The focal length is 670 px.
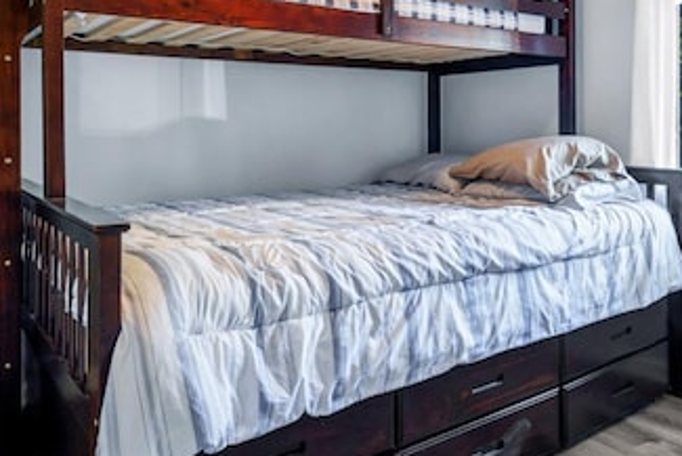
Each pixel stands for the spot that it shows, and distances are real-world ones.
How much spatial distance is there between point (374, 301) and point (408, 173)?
5.46ft

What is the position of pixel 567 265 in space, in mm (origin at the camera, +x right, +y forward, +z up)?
(741, 2110, -124)

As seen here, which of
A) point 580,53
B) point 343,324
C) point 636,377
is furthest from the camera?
point 580,53

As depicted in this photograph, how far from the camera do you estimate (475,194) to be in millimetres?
2694

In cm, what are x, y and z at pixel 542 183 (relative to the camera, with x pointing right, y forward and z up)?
(74, 237, 16)

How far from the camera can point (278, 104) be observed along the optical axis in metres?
3.30

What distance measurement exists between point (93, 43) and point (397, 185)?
1444mm

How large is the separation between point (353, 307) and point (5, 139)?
45.2 inches

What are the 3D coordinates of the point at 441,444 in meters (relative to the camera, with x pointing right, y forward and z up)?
(0.29, 1.91, -0.60)

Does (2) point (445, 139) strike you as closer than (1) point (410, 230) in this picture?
No

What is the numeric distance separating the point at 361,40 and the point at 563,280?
1.08 m

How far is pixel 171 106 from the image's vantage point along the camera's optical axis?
305 cm

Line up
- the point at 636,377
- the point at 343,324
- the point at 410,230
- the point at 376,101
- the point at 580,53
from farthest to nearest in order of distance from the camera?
1. the point at 376,101
2. the point at 580,53
3. the point at 636,377
4. the point at 410,230
5. the point at 343,324

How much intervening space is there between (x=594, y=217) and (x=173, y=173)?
184cm

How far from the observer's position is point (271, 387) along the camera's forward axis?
5.05 feet

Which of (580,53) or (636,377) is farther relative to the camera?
(580,53)

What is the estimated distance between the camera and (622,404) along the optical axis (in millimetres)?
2386

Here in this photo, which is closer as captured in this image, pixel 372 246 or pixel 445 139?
pixel 372 246

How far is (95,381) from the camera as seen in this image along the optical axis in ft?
4.63

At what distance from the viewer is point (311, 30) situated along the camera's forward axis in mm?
2141

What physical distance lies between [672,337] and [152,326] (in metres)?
2.07

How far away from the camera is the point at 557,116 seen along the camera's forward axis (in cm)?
307

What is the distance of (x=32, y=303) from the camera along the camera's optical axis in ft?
6.74
